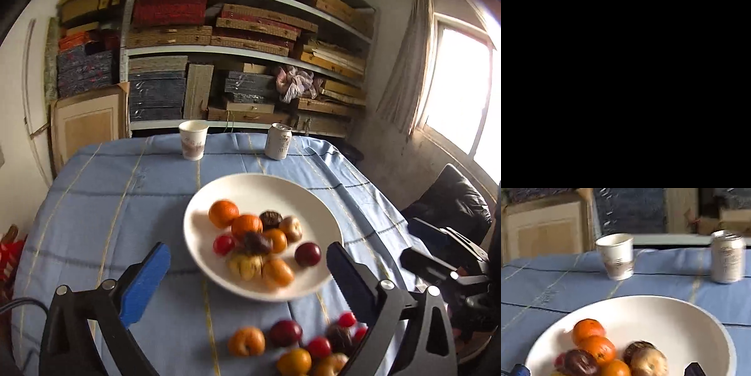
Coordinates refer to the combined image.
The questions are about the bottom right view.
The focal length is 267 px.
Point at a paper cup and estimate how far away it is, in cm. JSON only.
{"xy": [617, 256], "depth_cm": 53.2}
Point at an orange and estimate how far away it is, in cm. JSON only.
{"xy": [616, 375], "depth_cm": 28.0}
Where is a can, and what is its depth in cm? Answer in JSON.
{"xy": [728, 257], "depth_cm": 44.2}
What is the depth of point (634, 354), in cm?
30.5
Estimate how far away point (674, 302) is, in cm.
39.2
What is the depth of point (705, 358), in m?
0.31
